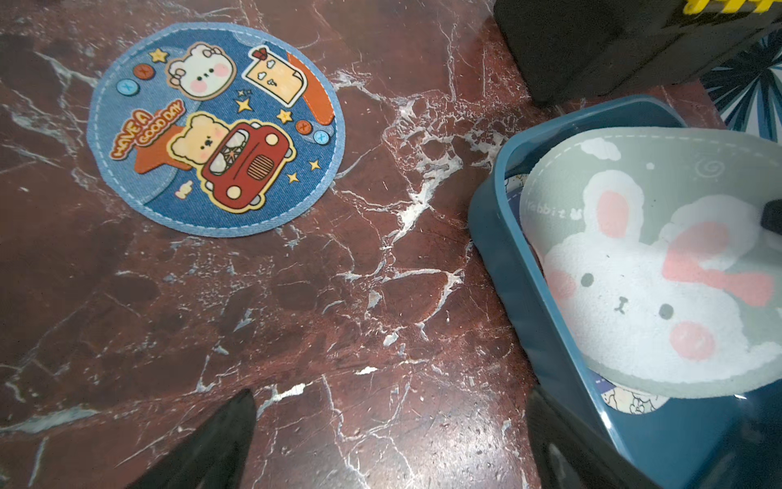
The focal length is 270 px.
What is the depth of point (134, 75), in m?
0.210
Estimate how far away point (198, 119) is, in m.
0.215
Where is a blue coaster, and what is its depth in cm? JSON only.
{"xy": [216, 129], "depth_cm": 21.6}
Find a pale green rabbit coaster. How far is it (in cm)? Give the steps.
Position in the image: (642, 204)
Edge pixels: (650, 128), (650, 393)
Size in pixels = 393 - 128 = 265 px
True size ≈ 17.4 cm
Depth = focal length · true size / size in pixels = 270 · 17.4 / 265 = 17.7 cm
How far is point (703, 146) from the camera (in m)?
0.186
